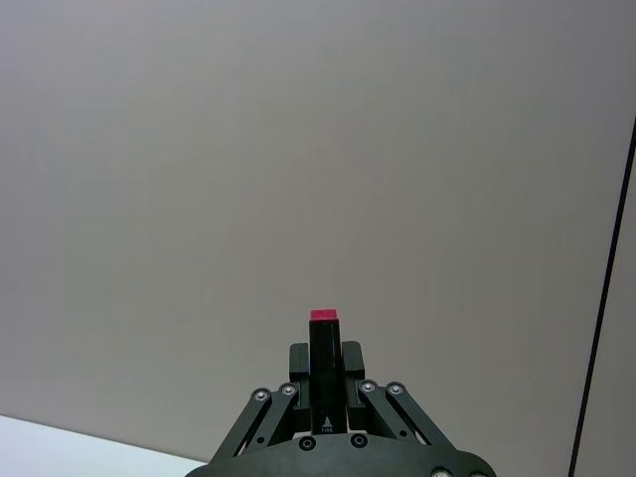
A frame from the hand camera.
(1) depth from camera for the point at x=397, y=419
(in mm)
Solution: Maybe 120 millimetres.
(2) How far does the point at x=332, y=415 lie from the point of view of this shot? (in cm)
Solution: 14.1 centimetres from the camera.
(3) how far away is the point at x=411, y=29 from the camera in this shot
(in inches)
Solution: That's 11.9 inches.
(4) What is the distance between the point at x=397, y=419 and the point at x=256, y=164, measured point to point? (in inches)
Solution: roughly 10.9 inches
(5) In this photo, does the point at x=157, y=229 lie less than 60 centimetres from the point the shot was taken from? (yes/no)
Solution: yes
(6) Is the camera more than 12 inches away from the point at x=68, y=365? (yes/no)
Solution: yes
